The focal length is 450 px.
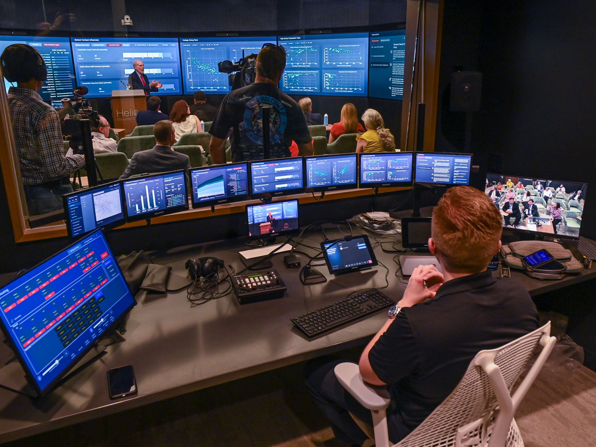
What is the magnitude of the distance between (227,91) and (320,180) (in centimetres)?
489

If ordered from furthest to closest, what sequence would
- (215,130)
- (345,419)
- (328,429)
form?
(215,130), (328,429), (345,419)

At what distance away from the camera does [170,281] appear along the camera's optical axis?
2400 mm

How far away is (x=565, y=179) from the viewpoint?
3037 mm

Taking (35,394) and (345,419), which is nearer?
(35,394)

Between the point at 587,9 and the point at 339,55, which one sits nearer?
the point at 587,9

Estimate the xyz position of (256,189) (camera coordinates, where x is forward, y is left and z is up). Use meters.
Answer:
(2.83, 0.26, 0.22)

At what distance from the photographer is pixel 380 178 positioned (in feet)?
10.3

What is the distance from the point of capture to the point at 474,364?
124 centimetres

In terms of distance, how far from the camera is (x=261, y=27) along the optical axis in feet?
23.2

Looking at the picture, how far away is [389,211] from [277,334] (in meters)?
1.86

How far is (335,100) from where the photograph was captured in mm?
7078

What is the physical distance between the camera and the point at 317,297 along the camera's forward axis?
2258 millimetres

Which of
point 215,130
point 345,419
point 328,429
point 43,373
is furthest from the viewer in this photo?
point 215,130

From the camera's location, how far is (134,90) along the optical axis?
6.47m

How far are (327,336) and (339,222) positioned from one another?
1.39 meters

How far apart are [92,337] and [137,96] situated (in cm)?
536

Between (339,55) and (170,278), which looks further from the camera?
(339,55)

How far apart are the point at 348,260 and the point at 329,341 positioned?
70 cm

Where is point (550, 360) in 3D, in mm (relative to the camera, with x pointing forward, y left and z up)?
(2964, -1644, -897)

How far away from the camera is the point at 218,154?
11.4ft

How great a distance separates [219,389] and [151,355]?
41.7 inches

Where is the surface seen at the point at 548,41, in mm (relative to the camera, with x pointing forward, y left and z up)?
(3064, -1689, 1229)
